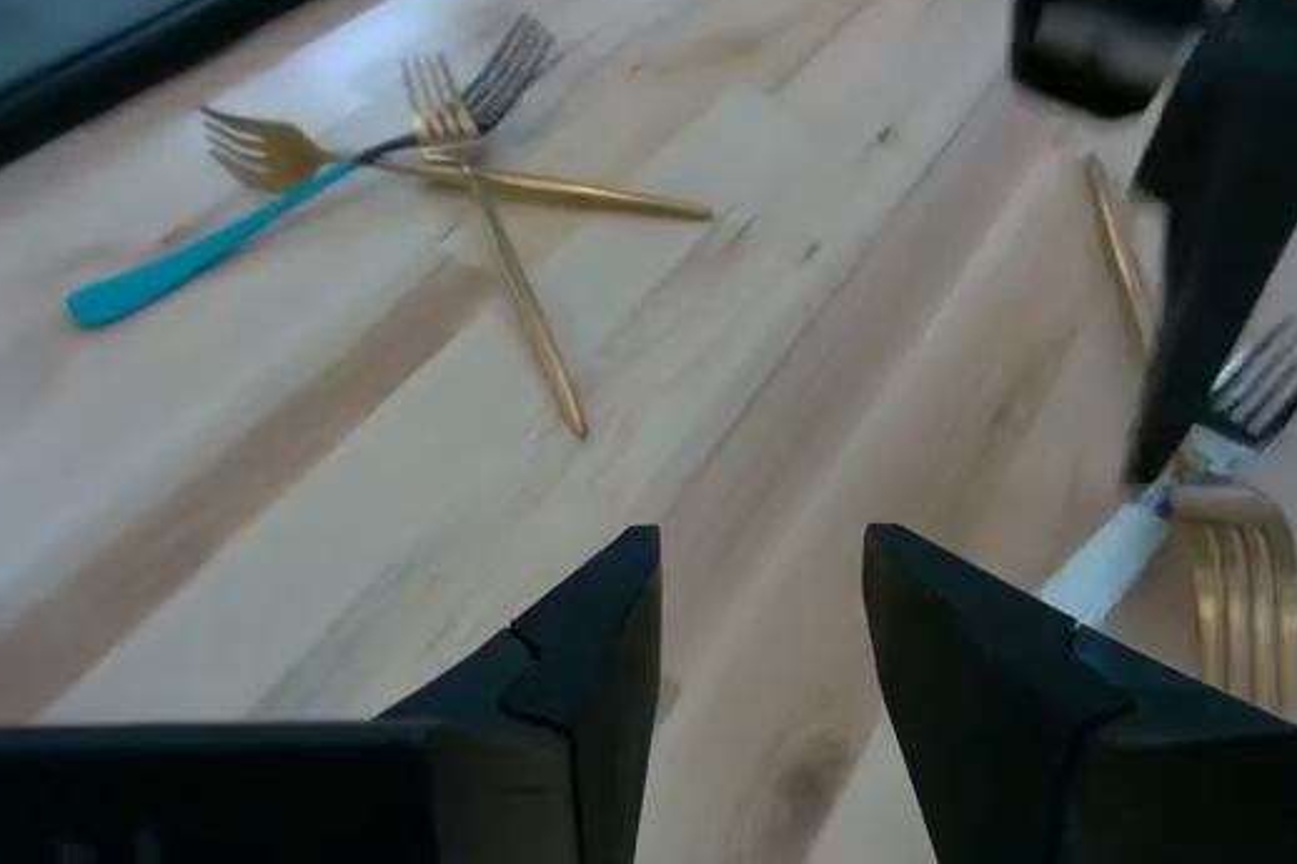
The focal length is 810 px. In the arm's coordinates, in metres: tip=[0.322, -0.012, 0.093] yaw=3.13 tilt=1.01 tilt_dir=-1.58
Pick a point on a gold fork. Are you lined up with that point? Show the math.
Gold fork: pixel (271, 159)
Going straight down, the gripper lands at: (730, 770)
Error right in the image ≈ -0.177 m
Error up in the image ≈ 0.226 m
Image right, in the arm's axes = (cos(yaw), sin(yaw)) = (cos(3.13), sin(3.13)) = (-1.000, 0.012)
Image up, in the arm's axes = (-sin(yaw), cos(yaw)) = (-0.012, -1.000)
Move = error right × image right + error up × image up = -0.177 × (-1.000, 0.012) + 0.226 × (-0.012, -1.000) = (0.174, -0.228) m
New position = tip + move = (0.322, -0.012) + (0.174, -0.228) = (0.496, -0.240) m
Distance to move = √(0.174² + (-0.228)²) = 0.287 m
Lined up (within 0.02 m)? 0.287 ≥ 0.02, so no
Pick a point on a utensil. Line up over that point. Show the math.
Utensil: pixel (444, 121)
Going straight down, the gripper lands at: (730, 770)
Error right in the image ≈ -0.112 m
Error up in the image ≈ 0.251 m
Image right, in the arm's axes = (cos(yaw), sin(yaw)) = (cos(3.13), sin(3.13)) = (-1.000, 0.012)
Image up, in the arm's axes = (-sin(yaw), cos(yaw)) = (-0.012, -1.000)
Move = error right × image right + error up × image up = -0.112 × (-1.000, 0.012) + 0.251 × (-0.012, -1.000) = (0.109, -0.252) m
New position = tip + move = (0.322, -0.012) + (0.109, -0.252) = (0.431, -0.264) m
Distance to move = √(0.109² + (-0.252)²) = 0.275 m
Lined up to begin with (within 0.02 m)? 0.275 ≥ 0.02, so no
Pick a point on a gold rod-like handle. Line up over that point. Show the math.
Gold rod-like handle: pixel (527, 309)
Going straight down, the gripper lands at: (730, 770)
Error right in the image ≈ -0.066 m
Error up in the image ≈ 0.149 m
Image right, in the arm's axes = (cos(yaw), sin(yaw)) = (cos(3.13), sin(3.13)) = (-1.000, 0.012)
Image up, in the arm's axes = (-sin(yaw), cos(yaw)) = (-0.012, -1.000)
Move = error right × image right + error up × image up = -0.066 × (-1.000, 0.012) + 0.149 × (-0.012, -1.000) = (0.064, -0.150) m
New position = tip + move = (0.322, -0.012) + (0.064, -0.150) = (0.386, -0.162) m
Distance to move = √(0.064² + (-0.150)²) = 0.163 m
Lined up to begin with (within 0.02 m)? 0.163 ≥ 0.02, so no
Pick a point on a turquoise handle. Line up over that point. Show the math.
Turquoise handle: pixel (126, 291)
Going straight down, the gripper lands at: (730, 770)
Error right in the image ≈ -0.213 m
Error up in the image ≈ 0.162 m
Image right, in the arm's axes = (cos(yaw), sin(yaw)) = (cos(3.13), sin(3.13)) = (-1.000, 0.012)
Image up, in the arm's axes = (-sin(yaw), cos(yaw)) = (-0.012, -1.000)
Move = error right × image right + error up × image up = -0.213 × (-1.000, 0.012) + 0.162 × (-0.012, -1.000) = (0.211, -0.165) m
New position = tip + move = (0.322, -0.012) + (0.211, -0.165) = (0.533, -0.177) m
Distance to move = √(0.211² + (-0.165)²) = 0.268 m
Lined up to begin with (within 0.02 m)? 0.268 ≥ 0.02, so no
